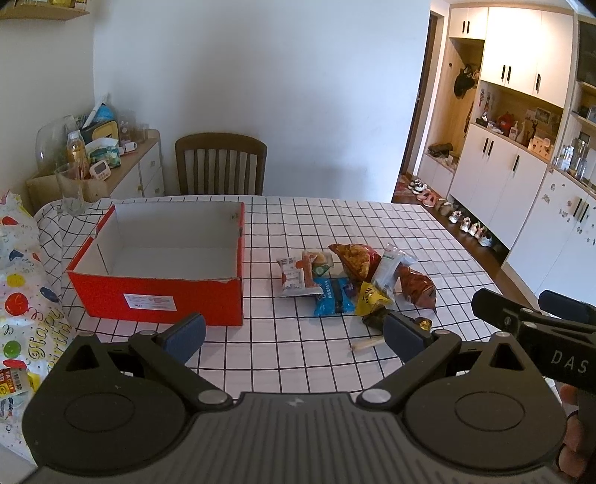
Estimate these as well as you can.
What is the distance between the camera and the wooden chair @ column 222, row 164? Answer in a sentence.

The distance between the camera and the wooden chair @ column 222, row 164 comes out to 48.3 inches.

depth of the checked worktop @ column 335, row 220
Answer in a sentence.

Seen from the camera, the checked worktop @ column 335, row 220 lies at a depth of 27.0 inches.

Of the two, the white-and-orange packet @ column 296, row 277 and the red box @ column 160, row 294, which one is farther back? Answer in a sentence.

As for the white-and-orange packet @ column 296, row 277 and the red box @ column 160, row 294, the farther away is the white-and-orange packet.

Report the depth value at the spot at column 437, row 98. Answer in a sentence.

The spot at column 437, row 98 appears at a camera distance of 96.3 inches.

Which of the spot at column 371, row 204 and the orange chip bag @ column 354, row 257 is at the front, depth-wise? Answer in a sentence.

Looking at the spot at column 371, row 204 and the orange chip bag @ column 354, row 257, what sits nearer the lens is the orange chip bag @ column 354, row 257.

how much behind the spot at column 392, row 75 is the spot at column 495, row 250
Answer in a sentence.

With the spot at column 392, row 75 set to zero depth, the spot at column 495, row 250 sits at 35.1 inches.

